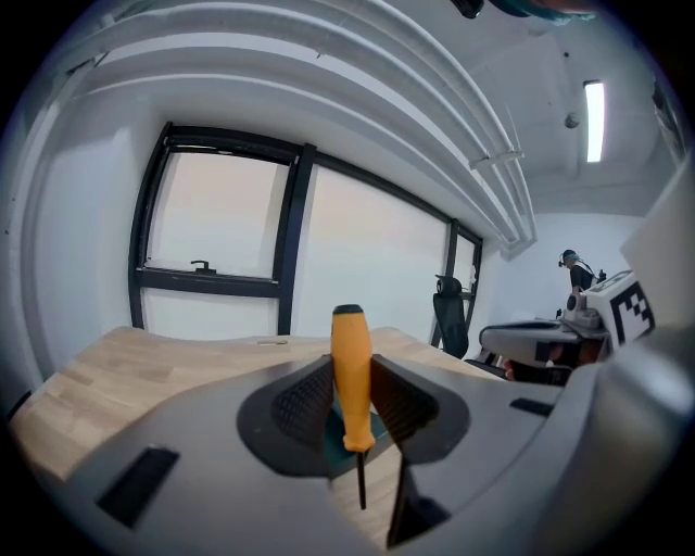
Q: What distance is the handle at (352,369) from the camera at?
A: ~9.5 centimeters
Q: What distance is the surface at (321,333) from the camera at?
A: ~105.6 centimeters
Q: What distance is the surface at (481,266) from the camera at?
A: ~201.6 centimeters
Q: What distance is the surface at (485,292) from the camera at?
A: ~195.3 centimeters
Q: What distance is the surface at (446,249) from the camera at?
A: ~162.0 centimeters
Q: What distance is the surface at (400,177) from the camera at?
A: ~102.2 centimeters
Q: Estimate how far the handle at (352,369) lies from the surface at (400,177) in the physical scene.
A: ~125.3 centimeters
